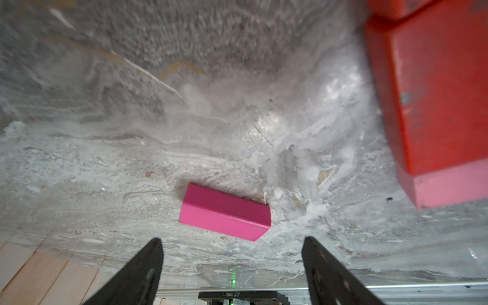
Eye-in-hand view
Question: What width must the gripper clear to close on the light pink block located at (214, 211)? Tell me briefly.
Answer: The light pink block located at (214, 211) has a width of 2.8 cm.

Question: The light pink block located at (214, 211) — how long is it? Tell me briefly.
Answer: At its longest, the light pink block located at (214, 211) measures roughly 5.8 cm.

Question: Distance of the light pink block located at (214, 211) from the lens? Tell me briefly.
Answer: The distance between the lens and the light pink block located at (214, 211) is 10.7 cm.

